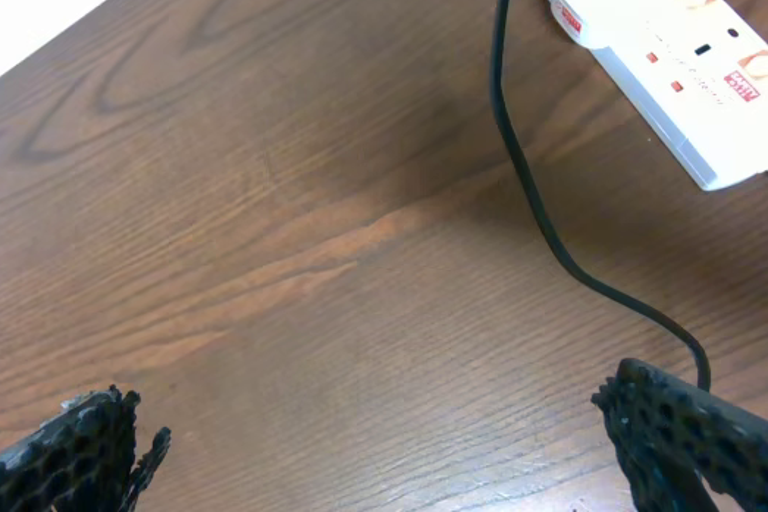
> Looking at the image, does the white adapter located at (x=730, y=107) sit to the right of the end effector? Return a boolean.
true
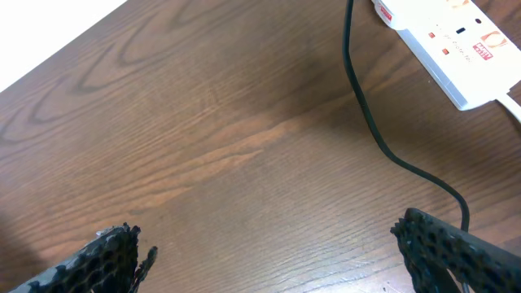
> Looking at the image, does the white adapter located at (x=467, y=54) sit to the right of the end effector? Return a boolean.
true
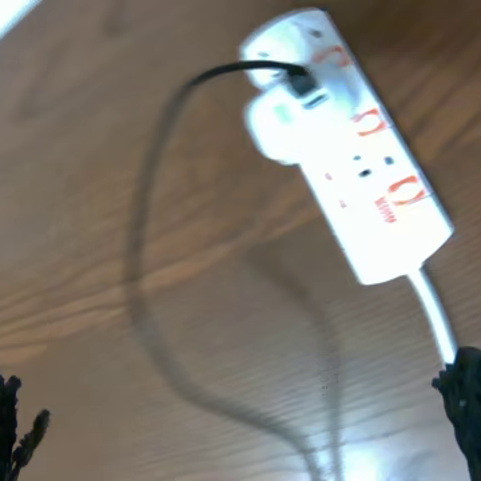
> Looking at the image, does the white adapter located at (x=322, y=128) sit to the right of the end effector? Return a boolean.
true
